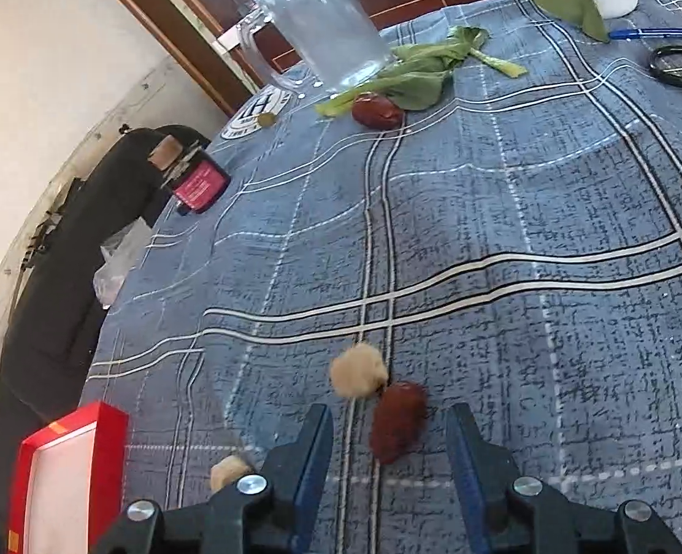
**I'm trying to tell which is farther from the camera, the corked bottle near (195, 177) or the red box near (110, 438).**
the corked bottle

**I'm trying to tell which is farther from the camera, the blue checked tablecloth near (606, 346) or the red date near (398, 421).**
the red date

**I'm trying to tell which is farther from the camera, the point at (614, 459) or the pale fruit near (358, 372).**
the pale fruit near (358, 372)

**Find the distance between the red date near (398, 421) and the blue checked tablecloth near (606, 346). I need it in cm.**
8.2 centimetres

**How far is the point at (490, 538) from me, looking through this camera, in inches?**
2.2 inches

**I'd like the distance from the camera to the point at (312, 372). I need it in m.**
0.183 metres

